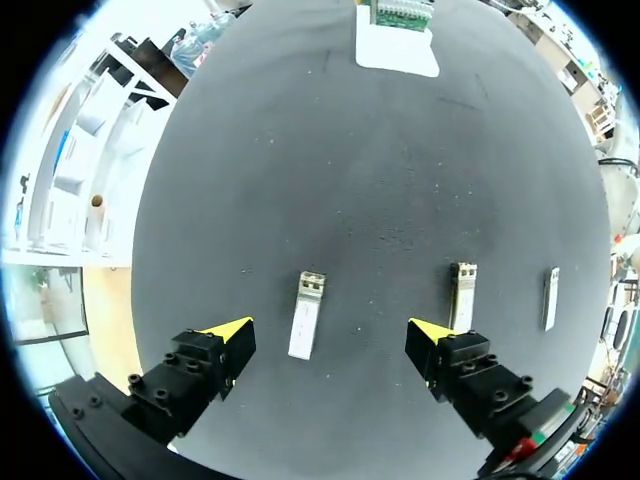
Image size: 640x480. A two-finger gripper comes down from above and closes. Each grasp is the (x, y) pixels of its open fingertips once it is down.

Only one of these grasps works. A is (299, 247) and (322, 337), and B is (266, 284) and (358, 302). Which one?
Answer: B

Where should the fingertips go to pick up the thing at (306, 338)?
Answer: [[274, 287], [344, 317]]

